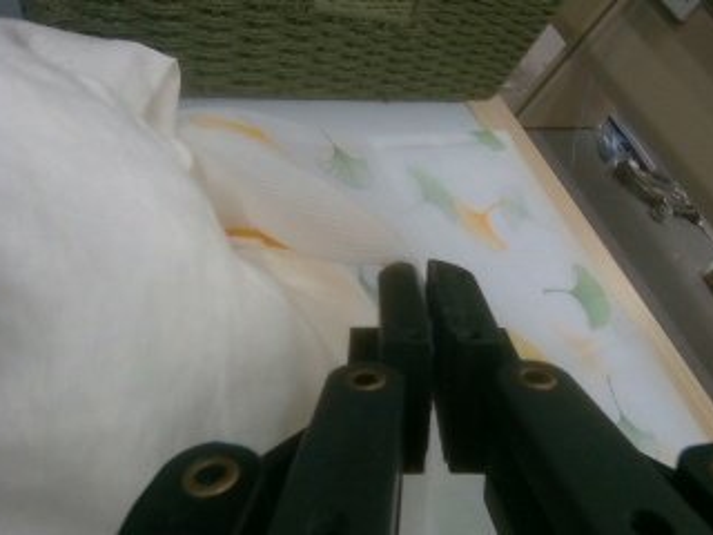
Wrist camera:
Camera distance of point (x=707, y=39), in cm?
Depth: 124.1 cm.
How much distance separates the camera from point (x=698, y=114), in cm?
Its depth is about 130.1 cm.
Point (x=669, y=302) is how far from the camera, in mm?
1709 mm from the camera.
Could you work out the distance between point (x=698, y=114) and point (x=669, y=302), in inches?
About 28.0 in.
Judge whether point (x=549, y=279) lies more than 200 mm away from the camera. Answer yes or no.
Yes.
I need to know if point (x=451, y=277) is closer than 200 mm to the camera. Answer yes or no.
Yes.
